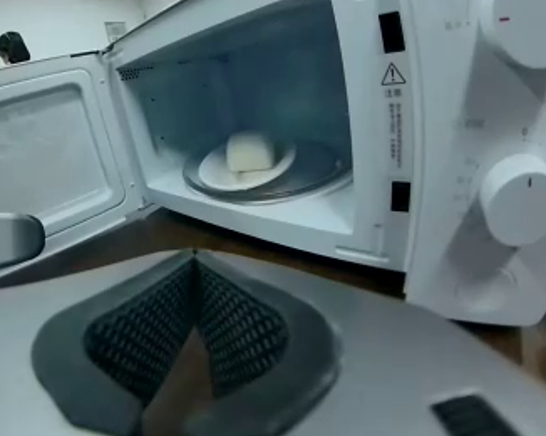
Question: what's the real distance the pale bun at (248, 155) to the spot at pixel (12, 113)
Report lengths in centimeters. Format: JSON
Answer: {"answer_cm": 30.2}

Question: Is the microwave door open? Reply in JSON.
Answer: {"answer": "yes"}

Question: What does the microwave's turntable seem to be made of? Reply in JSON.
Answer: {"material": "glass"}

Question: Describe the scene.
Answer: A white appliance with dials stands with its door swung out to the left, and a pale, bun-like item rests on a small white dish inside it. The appliance sits on a brown surface. The gripper, with dark textured pads, fills the lower part of the view.

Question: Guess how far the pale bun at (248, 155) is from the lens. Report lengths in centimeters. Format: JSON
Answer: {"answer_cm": 30.9}

